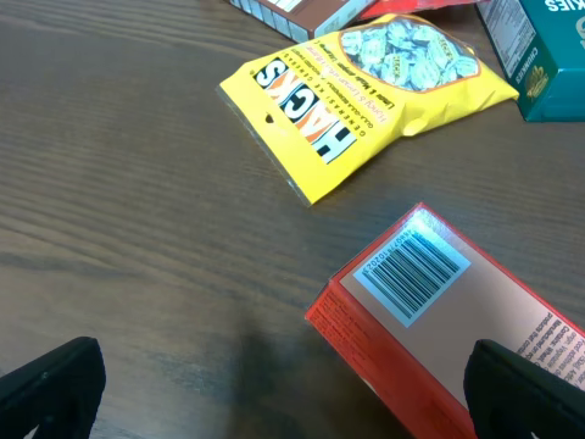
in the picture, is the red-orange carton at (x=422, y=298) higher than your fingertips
yep

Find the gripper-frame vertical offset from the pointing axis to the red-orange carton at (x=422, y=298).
down 23 mm

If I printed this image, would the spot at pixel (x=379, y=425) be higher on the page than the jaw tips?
nope

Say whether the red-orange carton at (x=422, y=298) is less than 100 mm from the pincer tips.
yep

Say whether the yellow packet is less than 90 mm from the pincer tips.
nope

